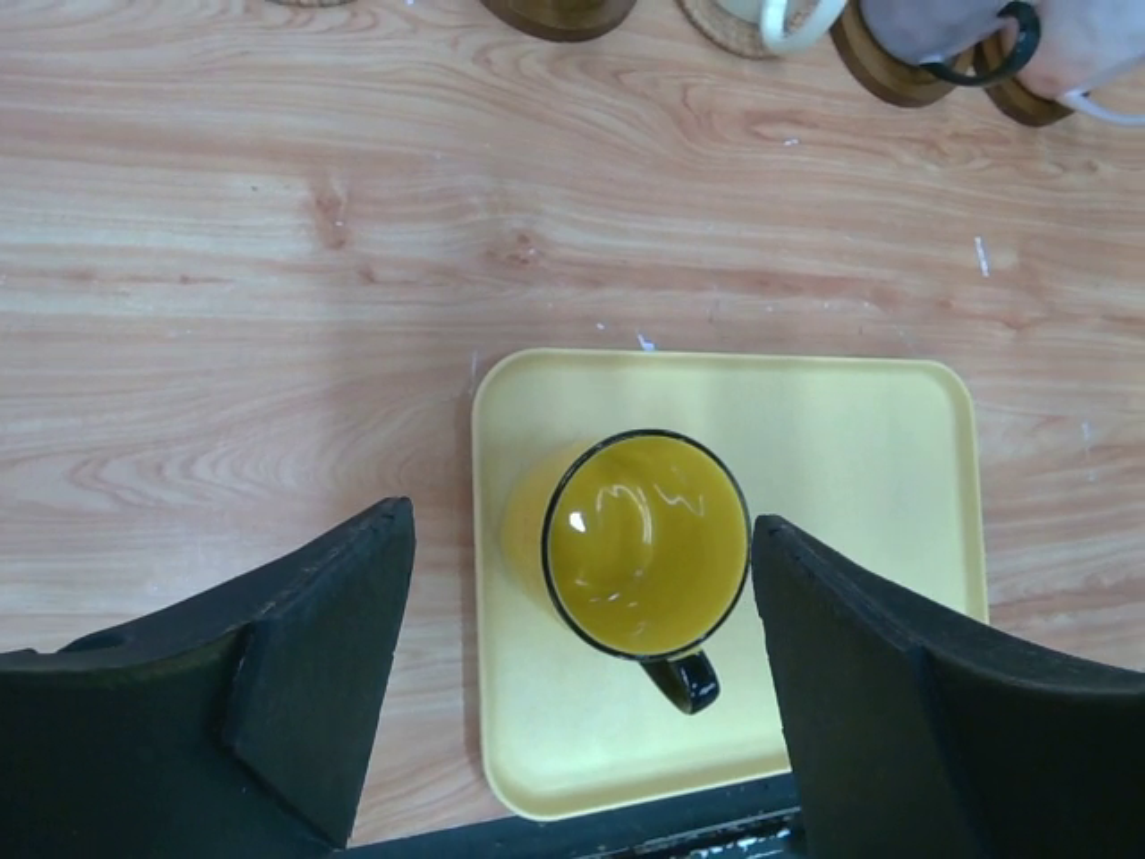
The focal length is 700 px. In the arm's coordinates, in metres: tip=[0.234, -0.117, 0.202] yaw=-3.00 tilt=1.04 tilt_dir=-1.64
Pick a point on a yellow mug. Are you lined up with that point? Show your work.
Yellow mug: pixel (627, 532)
Spot straight below the gripper: (449, 522)
Offset right in the image ≈ 0.086 m
Offset up in the image ≈ -0.002 m
Image right, in the arm's axes = (cos(yaw), sin(yaw)) = (cos(-3.00), sin(-3.00)) = (-0.990, -0.141)
Image up, in the arm's axes = (-sin(yaw), cos(yaw)) = (0.141, -0.990)
Move = offset right * image right + offset up * image up = 0.086 * (-0.990, -0.141) + (-0.002) * (0.141, -0.990) = (-0.085, -0.010) m
Goal = tip + move = (0.234, -0.117) + (-0.085, -0.010) = (0.149, -0.127) m
Distance to move = sqrt((-0.085)^2 + (-0.010)^2) = 0.086 m
Lined up (within 0.02 m)? 0.086 >= 0.02, so no
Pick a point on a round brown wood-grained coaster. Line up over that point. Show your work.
Round brown wood-grained coaster: pixel (904, 85)
Spot straight below the gripper: (449, 522)
Offset right in the image ≈ 0.261 m
Offset up in the image ≈ 0.274 m
Image right, in the arm's axes = (cos(yaw), sin(yaw)) = (cos(-3.00), sin(-3.00)) = (-0.990, -0.141)
Image up, in the arm's axes = (-sin(yaw), cos(yaw)) = (0.141, -0.990)
Move = offset right * image right + offset up * image up = 0.261 * (-0.990, -0.141) + 0.274 * (0.141, -0.990) = (-0.220, -0.308) m
Goal = tip + move = (0.234, -0.117) + (-0.220, -0.308) = (0.014, -0.425) m
Distance to move = sqrt((-0.220)^2 + (-0.308)^2) = 0.379 m
Lined up already (within 0.02 m)? 0.379 >= 0.02, so no
